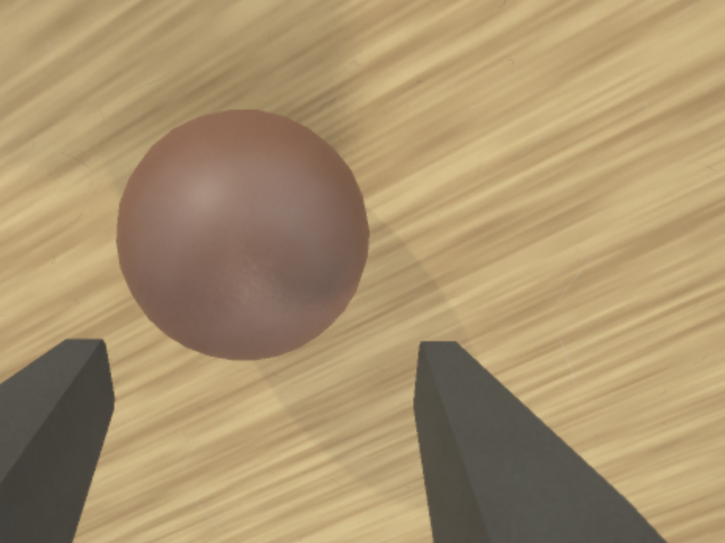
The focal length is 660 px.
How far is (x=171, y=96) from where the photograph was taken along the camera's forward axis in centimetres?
19.1

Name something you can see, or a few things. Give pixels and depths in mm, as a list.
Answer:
- ball (241, 235): 145 mm

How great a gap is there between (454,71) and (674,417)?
0.543 ft

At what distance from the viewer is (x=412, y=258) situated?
223 millimetres

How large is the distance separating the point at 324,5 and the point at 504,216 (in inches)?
3.42

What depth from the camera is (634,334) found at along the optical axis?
24.5 centimetres

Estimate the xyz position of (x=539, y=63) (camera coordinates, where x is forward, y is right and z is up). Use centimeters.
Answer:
(19.4, 5.1, 6.0)

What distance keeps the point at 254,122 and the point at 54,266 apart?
0.334 ft

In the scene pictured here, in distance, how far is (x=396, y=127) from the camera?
20.1 cm

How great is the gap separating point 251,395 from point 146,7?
0.139 meters

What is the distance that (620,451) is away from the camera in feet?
0.899

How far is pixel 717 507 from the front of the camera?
0.966ft

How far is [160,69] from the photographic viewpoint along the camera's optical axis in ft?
0.613

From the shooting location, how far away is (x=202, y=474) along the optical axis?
0.266 m

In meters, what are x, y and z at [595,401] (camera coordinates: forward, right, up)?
(0.260, 0.089, -0.050)
